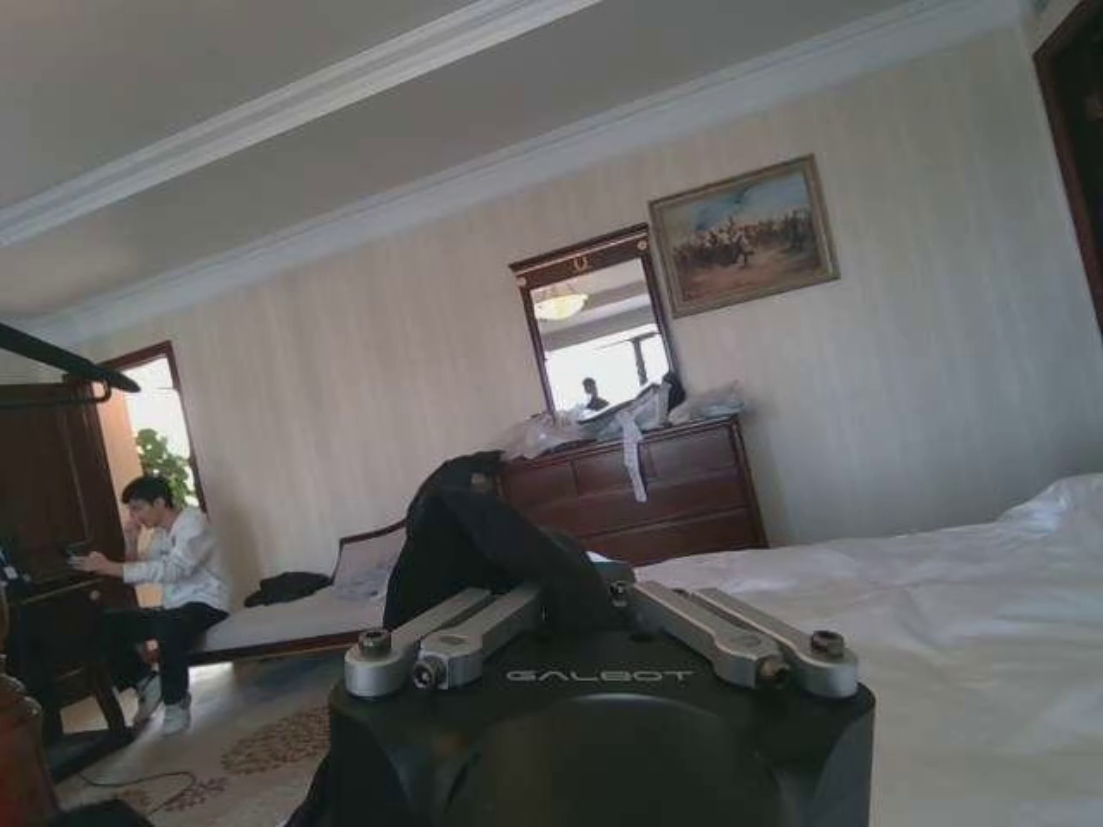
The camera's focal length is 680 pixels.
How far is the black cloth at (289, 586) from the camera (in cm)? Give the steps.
Real size ~ 41.5 cm
Edge pixels: (257, 590), (329, 582)
Size in the image = sqrt((329 - 257)**2 + (590 - 582)**2) = 72 px
Distance = focal length * real size / size in the image = 680 * 41.5 / 72 = 391.9 cm
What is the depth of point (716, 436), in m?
2.932
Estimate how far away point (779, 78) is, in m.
3.247
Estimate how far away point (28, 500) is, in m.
4.127
